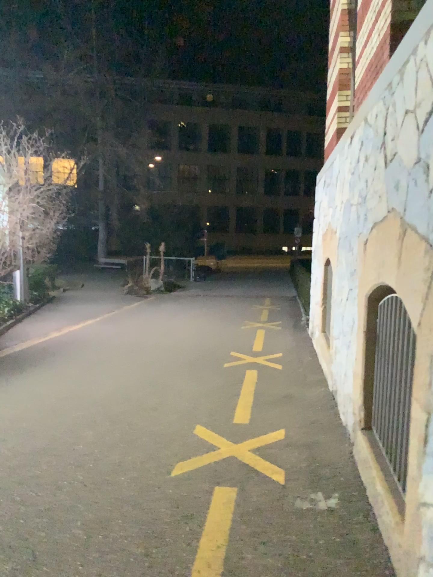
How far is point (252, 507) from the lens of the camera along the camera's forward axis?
2.94 metres

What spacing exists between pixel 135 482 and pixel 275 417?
5.36ft

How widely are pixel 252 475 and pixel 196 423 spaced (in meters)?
1.09

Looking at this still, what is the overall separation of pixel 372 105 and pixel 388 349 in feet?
5.47

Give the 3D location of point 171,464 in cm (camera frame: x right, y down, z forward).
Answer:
(-33, 135, 354)

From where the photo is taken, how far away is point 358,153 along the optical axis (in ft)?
12.0

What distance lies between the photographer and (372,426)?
3.12 metres

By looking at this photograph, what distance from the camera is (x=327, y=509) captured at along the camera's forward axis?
2.92 metres

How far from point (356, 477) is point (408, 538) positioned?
1.47 meters

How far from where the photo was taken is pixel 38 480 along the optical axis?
3303mm

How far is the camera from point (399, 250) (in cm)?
246

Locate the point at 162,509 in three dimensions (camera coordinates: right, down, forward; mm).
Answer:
(-327, 1396, 2930)

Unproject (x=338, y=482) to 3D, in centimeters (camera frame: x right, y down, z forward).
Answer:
(84, 137, 326)

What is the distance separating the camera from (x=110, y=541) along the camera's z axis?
104 inches

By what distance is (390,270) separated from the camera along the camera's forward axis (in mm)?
2510

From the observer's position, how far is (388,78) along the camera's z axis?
250cm
